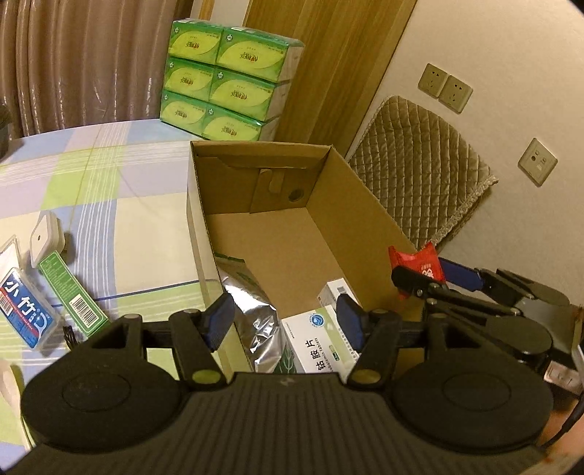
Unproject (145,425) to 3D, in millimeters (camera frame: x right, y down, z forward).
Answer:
(-29, 39, 40)

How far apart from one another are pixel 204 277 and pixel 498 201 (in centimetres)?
69.5

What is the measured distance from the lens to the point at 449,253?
69.4cm

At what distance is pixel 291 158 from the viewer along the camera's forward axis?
14.89 inches

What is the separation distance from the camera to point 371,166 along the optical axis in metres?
0.806

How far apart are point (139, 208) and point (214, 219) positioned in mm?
122

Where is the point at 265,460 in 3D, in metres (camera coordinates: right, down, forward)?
(-0.004, 0.041, 0.036)

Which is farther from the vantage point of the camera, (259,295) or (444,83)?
(444,83)

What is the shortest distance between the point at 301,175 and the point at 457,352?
14.83 inches

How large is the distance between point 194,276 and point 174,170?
228 millimetres

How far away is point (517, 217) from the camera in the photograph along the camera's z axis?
500 mm

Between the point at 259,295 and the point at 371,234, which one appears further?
the point at 371,234

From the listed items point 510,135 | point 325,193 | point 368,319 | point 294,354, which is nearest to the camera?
point 368,319

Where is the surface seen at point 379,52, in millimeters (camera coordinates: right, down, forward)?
(286, -564, 682)

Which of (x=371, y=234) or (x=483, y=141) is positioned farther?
(x=483, y=141)

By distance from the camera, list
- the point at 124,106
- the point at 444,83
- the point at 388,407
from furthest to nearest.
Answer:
the point at 124,106, the point at 444,83, the point at 388,407

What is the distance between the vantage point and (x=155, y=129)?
533 millimetres

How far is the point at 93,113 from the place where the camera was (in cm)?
108.5

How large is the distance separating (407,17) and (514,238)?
73.0 cm

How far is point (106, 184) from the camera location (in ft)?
1.262

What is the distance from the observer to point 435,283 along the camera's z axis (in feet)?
0.568

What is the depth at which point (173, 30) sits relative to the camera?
0.410 meters

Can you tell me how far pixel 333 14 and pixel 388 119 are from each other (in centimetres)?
35.3
